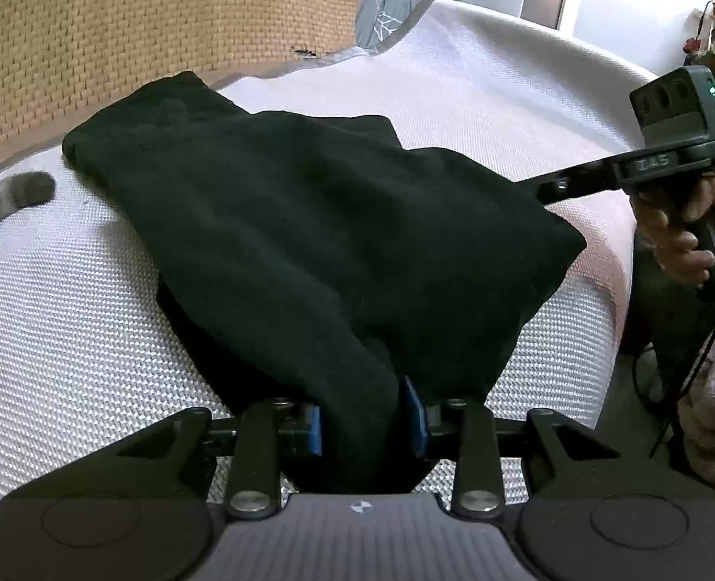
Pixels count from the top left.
| nearer item, the surface at (x=153, y=44) vs the black garment at (x=321, y=236) | black garment at (x=321, y=236) |
| nearest to cam (the surface at (x=75, y=203)|the headboard at (x=137, y=16)) | surface at (x=75, y=203) |
| more distant: the surface at (x=488, y=4) or the surface at (x=108, y=468) | surface at (x=488, y=4) |
| Distance (the headboard at (x=137, y=16), the surface at (x=75, y=203)) (meters) | 0.328 |
